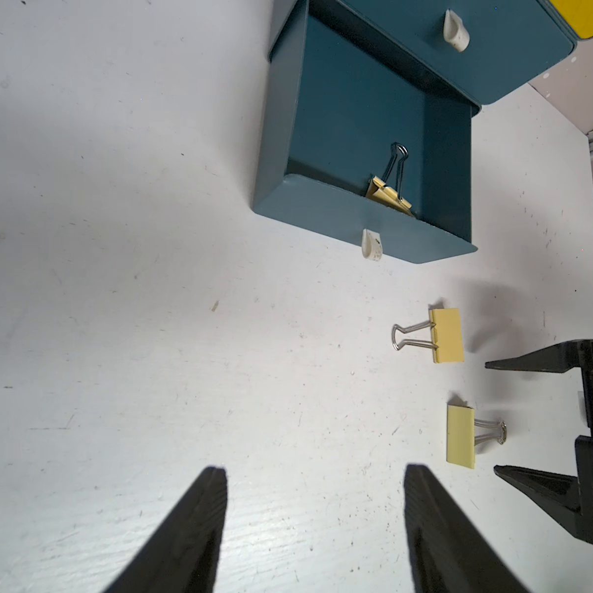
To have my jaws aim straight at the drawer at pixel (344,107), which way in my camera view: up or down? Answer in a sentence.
The gripper should go up.
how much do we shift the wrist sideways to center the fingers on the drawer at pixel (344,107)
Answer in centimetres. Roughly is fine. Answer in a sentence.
It comes to 3cm right.
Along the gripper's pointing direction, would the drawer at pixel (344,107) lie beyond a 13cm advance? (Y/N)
Y.
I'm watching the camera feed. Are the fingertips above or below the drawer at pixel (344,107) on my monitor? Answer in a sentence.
In the image, the fingertips are below the drawer at pixel (344,107).
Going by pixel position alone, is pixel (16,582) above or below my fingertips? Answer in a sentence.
Pixel (16,582) appears below the fingertips in the shot.
